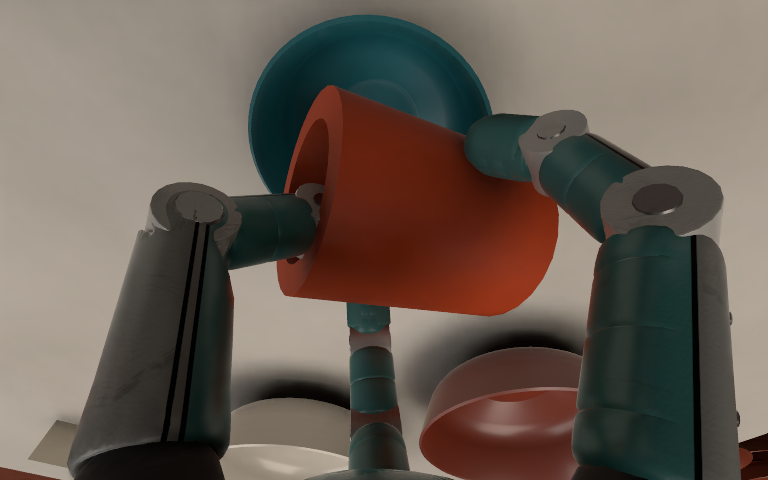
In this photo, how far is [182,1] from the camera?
0.613 ft

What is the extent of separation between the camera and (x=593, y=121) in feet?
0.704

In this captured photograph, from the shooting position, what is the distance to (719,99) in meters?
0.204

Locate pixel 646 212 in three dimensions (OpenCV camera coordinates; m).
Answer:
(0.046, -0.005, 0.064)

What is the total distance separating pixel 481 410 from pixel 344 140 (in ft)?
1.307

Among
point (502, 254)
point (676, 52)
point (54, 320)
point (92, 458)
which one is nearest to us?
point (92, 458)

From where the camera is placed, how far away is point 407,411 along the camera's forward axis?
0.444m

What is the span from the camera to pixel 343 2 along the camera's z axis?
0.184m

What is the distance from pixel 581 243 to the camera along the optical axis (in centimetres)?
27.1

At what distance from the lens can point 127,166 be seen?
0.817 feet

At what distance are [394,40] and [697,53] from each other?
159 millimetres

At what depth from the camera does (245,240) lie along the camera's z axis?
0.082 m

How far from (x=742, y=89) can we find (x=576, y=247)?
0.126 meters

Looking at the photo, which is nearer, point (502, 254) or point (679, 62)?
point (502, 254)

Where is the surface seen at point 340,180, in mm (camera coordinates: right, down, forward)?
(-11, -14, 89)

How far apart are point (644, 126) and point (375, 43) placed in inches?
6.47

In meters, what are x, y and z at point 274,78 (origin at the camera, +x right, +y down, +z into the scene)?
(-0.049, -0.073, 0.164)

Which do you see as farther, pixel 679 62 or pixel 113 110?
pixel 113 110

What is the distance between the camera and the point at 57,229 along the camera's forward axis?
28.8 centimetres

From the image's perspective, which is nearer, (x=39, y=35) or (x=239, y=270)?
(x=39, y=35)

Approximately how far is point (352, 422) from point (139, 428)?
9.1 centimetres

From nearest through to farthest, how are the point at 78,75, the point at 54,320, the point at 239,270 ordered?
the point at 78,75 < the point at 239,270 < the point at 54,320

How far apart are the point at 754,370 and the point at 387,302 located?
44.8cm
